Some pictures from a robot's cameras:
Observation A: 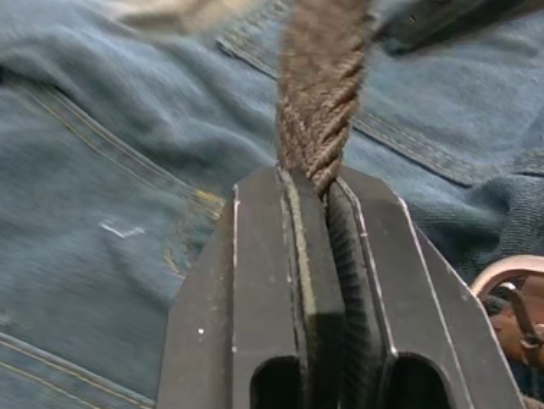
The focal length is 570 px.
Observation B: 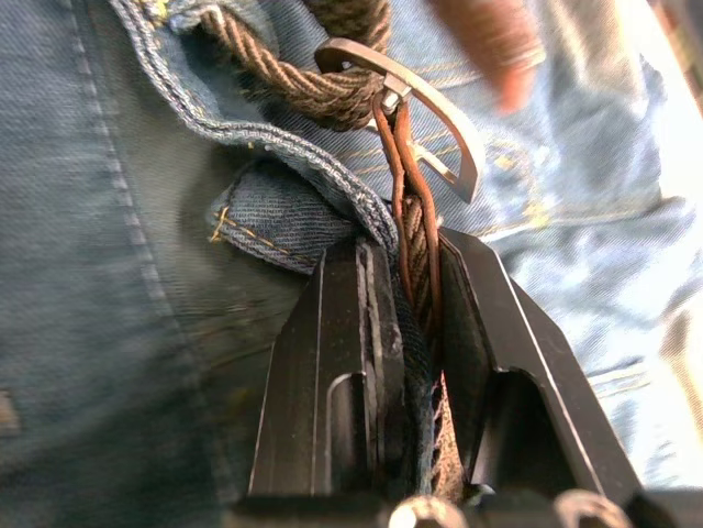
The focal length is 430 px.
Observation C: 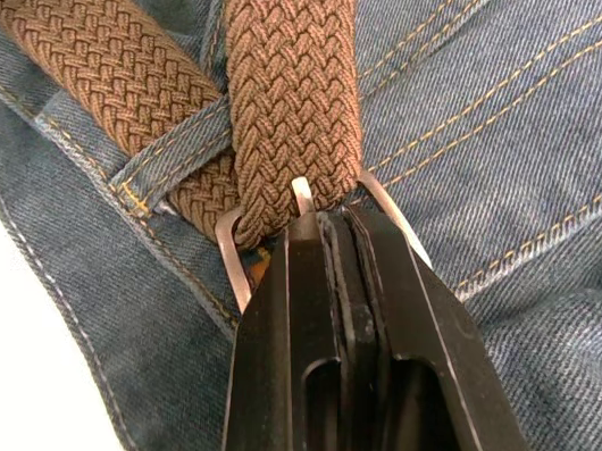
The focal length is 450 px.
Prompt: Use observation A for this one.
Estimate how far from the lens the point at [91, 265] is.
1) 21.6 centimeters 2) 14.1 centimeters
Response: 1

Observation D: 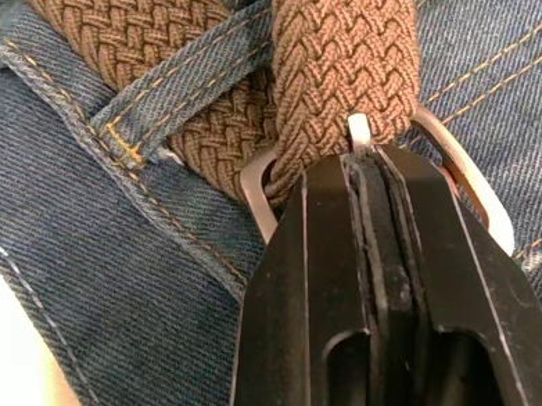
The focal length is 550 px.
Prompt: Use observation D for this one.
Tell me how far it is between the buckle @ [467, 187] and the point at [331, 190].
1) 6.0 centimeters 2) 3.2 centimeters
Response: 2

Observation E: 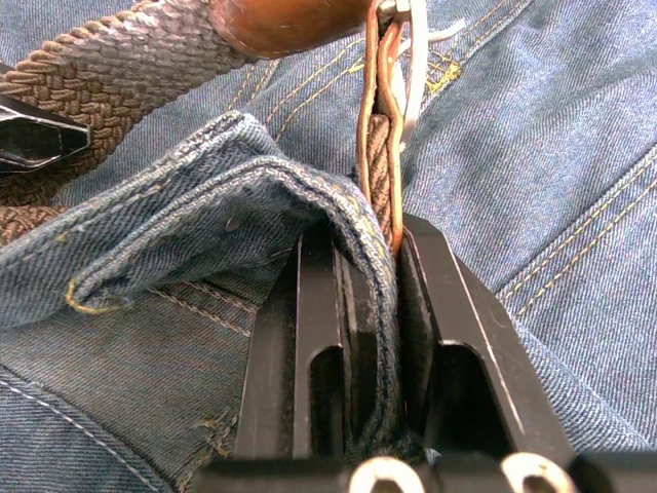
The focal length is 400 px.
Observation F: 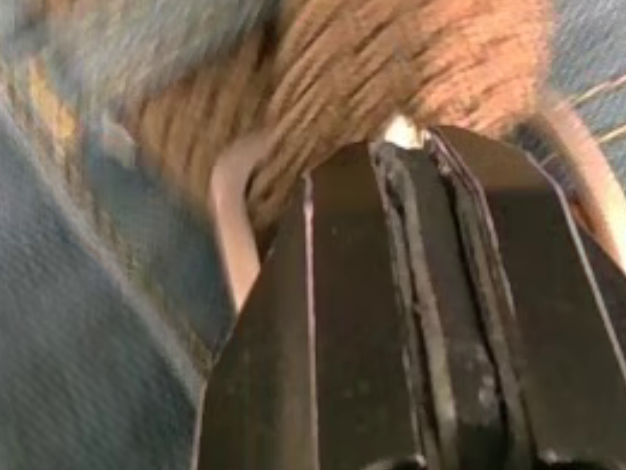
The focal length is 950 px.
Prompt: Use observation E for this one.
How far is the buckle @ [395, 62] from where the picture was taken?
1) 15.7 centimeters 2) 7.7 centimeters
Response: 2

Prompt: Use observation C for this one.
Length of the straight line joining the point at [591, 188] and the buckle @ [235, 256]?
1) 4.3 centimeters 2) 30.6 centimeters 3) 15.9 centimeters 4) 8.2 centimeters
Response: 4

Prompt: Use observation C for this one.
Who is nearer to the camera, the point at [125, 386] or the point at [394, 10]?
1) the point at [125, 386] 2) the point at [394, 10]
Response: 1

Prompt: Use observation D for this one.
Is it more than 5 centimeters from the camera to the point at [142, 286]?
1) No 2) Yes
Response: 2

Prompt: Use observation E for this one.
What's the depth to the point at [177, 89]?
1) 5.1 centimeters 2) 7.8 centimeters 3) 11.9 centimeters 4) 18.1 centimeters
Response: 3

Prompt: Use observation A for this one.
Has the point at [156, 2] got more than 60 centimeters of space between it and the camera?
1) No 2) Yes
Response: 1

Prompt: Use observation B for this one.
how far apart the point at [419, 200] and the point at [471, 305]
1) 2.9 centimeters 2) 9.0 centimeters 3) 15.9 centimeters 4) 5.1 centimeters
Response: 1

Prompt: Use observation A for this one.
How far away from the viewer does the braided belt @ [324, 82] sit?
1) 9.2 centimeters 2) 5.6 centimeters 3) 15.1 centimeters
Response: 1

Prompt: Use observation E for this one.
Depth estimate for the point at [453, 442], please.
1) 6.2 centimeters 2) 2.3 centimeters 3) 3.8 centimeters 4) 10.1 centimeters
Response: 1

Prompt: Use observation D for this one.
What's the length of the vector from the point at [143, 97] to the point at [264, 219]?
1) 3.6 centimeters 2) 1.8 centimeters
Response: 1

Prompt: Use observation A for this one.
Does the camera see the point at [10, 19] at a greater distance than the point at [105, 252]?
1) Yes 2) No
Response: 1

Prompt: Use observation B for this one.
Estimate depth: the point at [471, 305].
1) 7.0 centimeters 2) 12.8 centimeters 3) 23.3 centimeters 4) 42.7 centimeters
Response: 1

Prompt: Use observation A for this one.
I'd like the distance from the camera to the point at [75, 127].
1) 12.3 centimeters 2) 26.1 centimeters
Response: 2

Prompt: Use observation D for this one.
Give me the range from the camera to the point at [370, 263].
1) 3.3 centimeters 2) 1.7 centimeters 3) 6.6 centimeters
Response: 3

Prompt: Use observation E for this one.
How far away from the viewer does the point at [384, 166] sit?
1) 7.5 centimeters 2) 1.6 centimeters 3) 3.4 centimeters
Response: 1

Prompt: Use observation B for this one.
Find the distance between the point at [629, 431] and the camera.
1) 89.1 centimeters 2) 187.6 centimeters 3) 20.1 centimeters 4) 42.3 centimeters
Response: 3

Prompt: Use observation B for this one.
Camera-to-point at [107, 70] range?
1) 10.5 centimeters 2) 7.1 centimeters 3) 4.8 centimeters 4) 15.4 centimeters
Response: 1

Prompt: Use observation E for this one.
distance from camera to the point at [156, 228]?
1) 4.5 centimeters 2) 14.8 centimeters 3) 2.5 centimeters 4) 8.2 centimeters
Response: 4

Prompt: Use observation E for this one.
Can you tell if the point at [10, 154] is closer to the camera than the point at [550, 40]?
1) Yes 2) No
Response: 1

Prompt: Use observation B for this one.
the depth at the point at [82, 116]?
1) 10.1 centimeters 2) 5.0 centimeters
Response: 1

